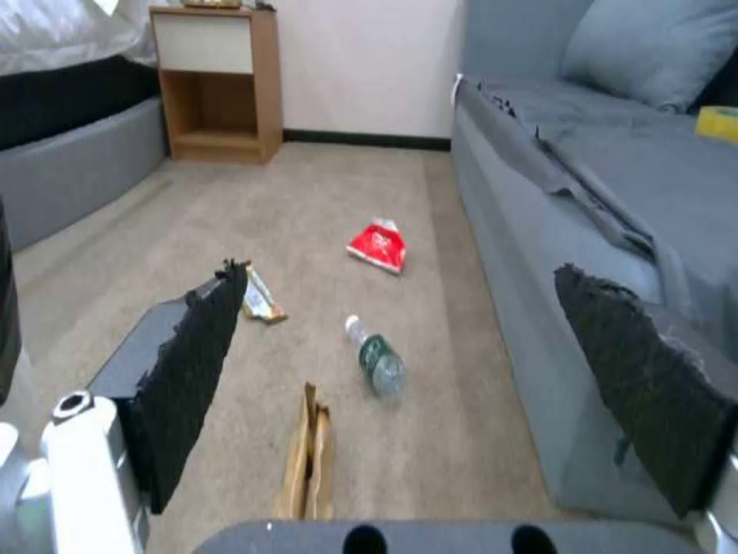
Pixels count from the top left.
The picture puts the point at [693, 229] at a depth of 40 centimetres.
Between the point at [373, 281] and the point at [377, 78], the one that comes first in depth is the point at [373, 281].
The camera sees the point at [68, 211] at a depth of 107 centimetres.
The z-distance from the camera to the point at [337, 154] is 170 centimetres.
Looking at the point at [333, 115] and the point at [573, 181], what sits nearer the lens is the point at [573, 181].
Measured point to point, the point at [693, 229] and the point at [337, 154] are 144 centimetres apart.
